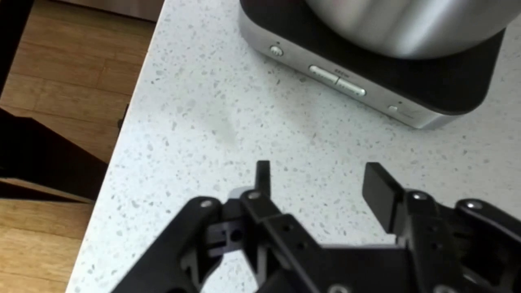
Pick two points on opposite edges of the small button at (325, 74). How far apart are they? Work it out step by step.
True size: about 2.0 cm
Endpoints: (309, 67), (336, 80)
Apparent size = sqrt((336 - 309)^2 + (80 - 67)^2) = 30 px
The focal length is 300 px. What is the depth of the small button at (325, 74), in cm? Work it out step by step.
Depth = focal length * true size / apparent size = 300 * 2.0 / 30 = 20.0 cm
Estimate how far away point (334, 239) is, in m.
0.19
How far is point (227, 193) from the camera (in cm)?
19.1
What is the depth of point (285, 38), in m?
0.19
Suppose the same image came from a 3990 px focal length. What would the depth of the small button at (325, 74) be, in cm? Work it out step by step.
Depth = focal length * true size / apparent size = 3990 * 2.0 / 30 = 266.0 cm
